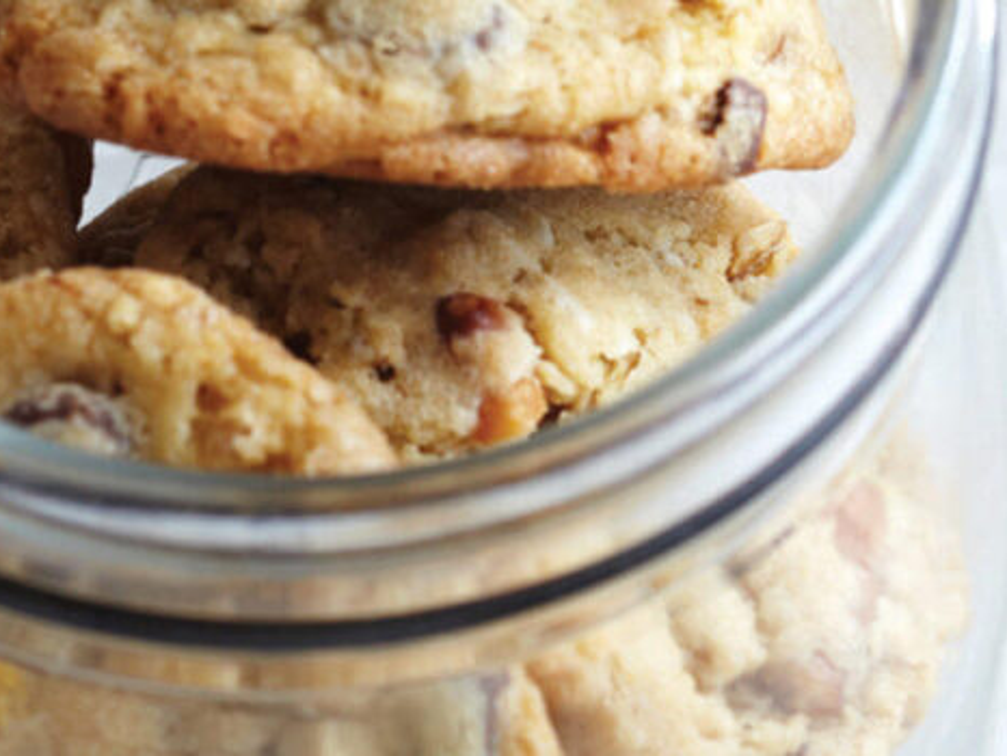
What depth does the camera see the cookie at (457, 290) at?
31.6 centimeters

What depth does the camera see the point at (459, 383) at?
31.0 centimeters

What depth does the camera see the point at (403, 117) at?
29.2 centimeters

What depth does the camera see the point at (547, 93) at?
29.8 centimeters

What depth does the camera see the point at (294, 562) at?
27.0 centimeters

